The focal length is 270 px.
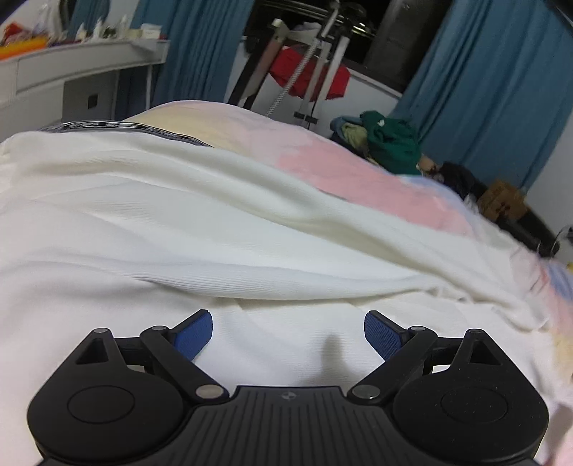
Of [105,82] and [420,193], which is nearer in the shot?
[420,193]

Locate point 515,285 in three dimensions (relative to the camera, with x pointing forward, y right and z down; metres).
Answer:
(0.469, 0.547, 0.086)

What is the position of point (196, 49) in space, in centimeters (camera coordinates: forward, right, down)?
(130.1, -56.6, -126.3)

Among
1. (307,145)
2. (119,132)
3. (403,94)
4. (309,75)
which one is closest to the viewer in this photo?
(119,132)

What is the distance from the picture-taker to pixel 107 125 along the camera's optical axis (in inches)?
10.07

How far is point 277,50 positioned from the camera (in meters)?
0.965

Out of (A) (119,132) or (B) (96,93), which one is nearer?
(A) (119,132)

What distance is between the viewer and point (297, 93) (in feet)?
3.975

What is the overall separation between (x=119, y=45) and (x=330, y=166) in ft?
4.150

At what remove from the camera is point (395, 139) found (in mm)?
1255

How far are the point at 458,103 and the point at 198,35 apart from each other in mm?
1708

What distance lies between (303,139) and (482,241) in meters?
0.485

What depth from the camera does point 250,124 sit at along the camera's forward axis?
0.485 meters

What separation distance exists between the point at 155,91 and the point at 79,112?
55.1cm

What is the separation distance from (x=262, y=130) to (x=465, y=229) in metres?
0.497

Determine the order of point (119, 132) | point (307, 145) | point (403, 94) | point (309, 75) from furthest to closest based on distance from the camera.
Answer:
point (403, 94) → point (309, 75) → point (307, 145) → point (119, 132)

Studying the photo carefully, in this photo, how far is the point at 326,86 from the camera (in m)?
1.002

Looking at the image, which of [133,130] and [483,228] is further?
[483,228]

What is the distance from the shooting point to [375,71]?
1.459m

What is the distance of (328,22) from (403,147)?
74.2cm

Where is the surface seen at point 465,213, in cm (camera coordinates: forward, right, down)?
(57.8, 45.7, -9.0)

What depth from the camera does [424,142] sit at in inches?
59.87

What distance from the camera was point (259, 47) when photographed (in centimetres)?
77.4
